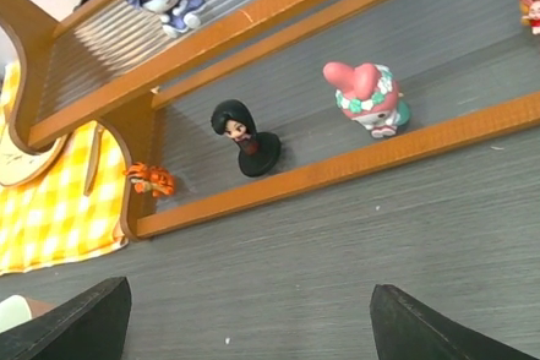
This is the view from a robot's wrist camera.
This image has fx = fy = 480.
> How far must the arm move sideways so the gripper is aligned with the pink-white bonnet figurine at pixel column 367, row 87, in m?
0.08 m to the right.
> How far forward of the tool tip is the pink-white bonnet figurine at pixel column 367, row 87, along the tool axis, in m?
0.21 m.
